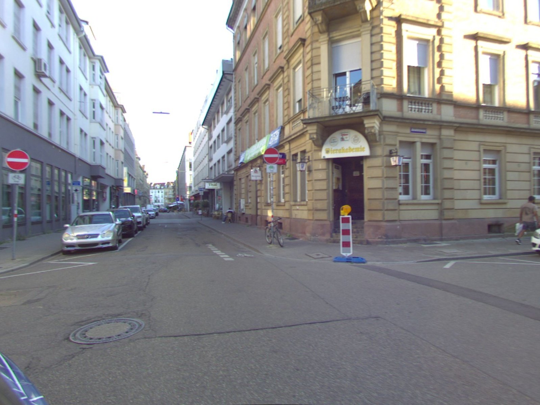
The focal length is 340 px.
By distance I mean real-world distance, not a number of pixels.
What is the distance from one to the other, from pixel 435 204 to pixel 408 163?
181cm

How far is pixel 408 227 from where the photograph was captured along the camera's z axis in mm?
12160

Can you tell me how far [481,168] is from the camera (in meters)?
13.4

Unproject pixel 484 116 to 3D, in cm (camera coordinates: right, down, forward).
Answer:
(867, -336, 1345)

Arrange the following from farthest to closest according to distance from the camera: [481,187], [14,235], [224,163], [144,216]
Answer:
[224,163] → [144,216] → [14,235] → [481,187]

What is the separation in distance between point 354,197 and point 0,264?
12036 millimetres

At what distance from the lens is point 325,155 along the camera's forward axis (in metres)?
12.7

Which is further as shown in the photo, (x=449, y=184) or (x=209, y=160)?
(x=209, y=160)

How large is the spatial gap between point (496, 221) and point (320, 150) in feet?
25.6

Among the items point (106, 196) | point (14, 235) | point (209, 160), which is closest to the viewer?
point (14, 235)

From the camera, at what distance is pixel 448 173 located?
41.8ft

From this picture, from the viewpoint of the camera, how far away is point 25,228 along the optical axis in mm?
16362

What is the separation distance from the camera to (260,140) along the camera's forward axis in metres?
20.4

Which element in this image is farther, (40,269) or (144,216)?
(144,216)

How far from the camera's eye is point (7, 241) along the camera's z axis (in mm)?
14310

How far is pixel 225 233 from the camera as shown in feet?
64.8

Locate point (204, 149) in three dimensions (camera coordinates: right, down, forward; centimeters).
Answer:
(-990, -783, 5111)

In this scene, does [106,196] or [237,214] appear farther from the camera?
[106,196]

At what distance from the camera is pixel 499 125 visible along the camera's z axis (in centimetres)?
1349

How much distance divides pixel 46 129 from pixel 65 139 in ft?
12.2

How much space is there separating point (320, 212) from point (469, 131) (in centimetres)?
678

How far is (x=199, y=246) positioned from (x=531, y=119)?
14994 mm

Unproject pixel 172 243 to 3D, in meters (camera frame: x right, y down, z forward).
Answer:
(-4.16, 1.70, 14.58)
